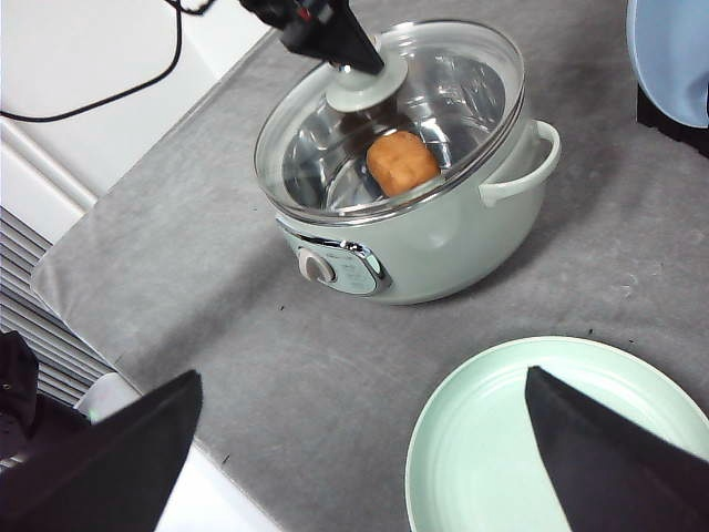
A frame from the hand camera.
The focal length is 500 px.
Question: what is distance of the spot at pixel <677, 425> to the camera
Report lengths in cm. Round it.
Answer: 33 cm or so.

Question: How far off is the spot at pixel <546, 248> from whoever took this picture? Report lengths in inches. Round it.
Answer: Around 18 in.

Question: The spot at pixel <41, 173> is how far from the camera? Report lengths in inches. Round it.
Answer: Its depth is about 51 in.

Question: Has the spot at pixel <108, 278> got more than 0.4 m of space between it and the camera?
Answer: yes

